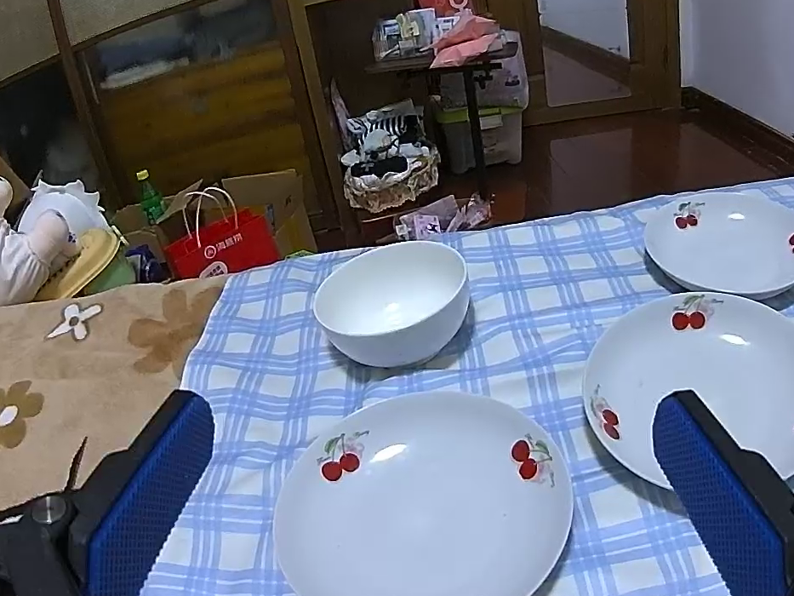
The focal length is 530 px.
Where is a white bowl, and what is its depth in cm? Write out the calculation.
Pixel: (397, 301)
Endpoints: (316, 318), (469, 292)
Size in the image = sqrt((469 - 316)^2 + (318 - 292)^2) = 155 px
True size: about 13.4 cm
Distance from the camera = focal length * true size / size in the image = 530 * 13.4 / 155 = 45.8 cm
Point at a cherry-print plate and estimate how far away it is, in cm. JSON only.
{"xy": [425, 513], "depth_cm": 30.6}
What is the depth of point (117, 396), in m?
0.434
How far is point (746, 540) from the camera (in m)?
0.064
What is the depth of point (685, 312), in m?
0.387
